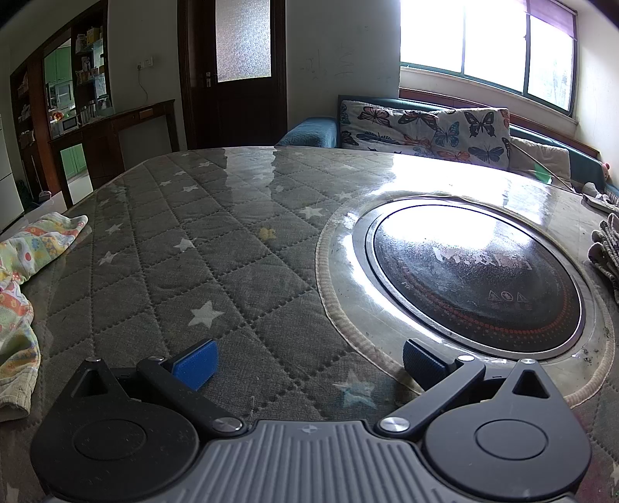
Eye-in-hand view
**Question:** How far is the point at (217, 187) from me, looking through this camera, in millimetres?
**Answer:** 372 millimetres

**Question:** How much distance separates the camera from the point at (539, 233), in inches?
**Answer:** 11.6 inches

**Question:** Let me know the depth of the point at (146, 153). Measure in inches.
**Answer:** 83.5 inches

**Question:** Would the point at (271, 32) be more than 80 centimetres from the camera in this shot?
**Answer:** yes

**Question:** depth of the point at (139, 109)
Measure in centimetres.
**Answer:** 152.3 centimetres

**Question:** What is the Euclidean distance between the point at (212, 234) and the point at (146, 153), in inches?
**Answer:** 99.8 inches

